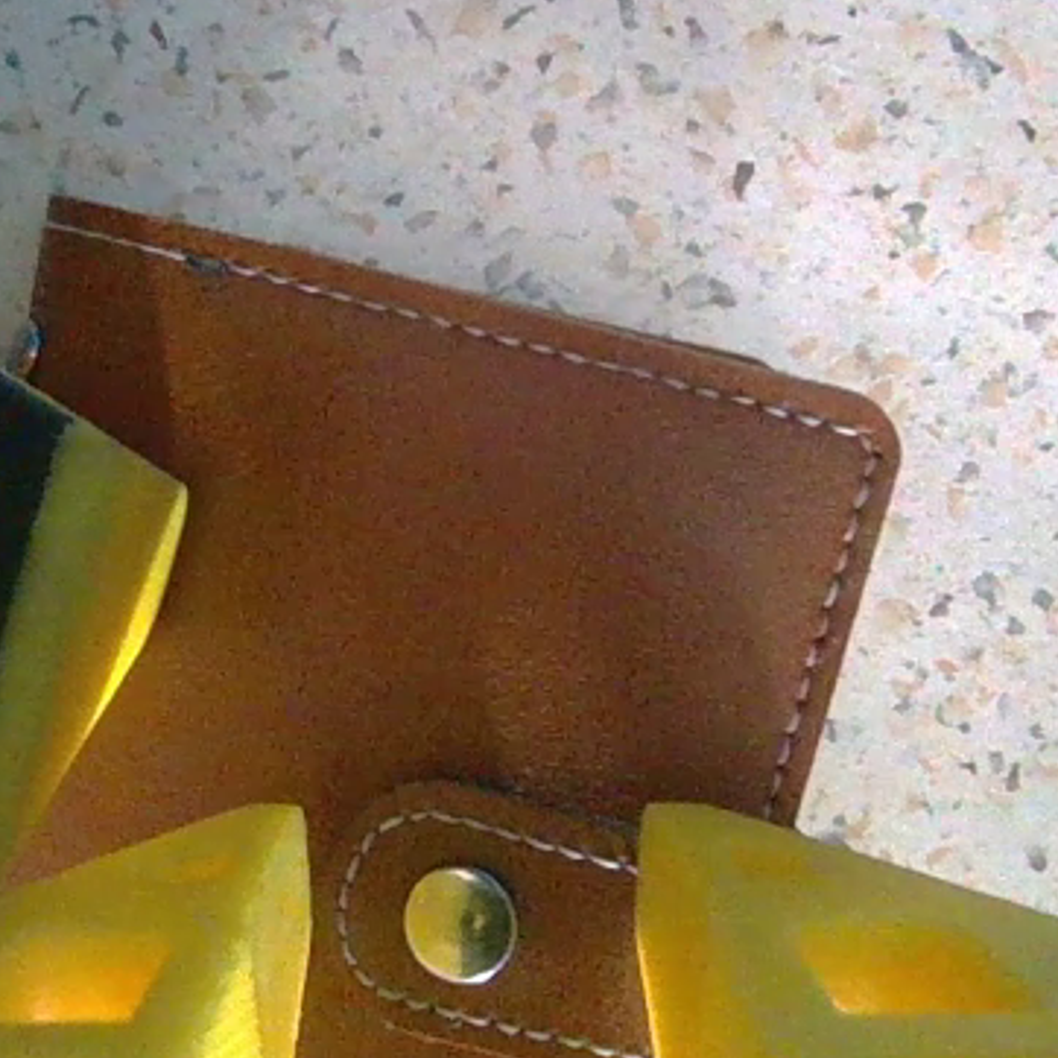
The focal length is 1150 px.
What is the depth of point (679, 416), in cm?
10.7
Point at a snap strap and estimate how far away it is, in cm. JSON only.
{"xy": [466, 927], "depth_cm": 9.9}
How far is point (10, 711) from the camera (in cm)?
6.9
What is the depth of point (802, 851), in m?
0.08
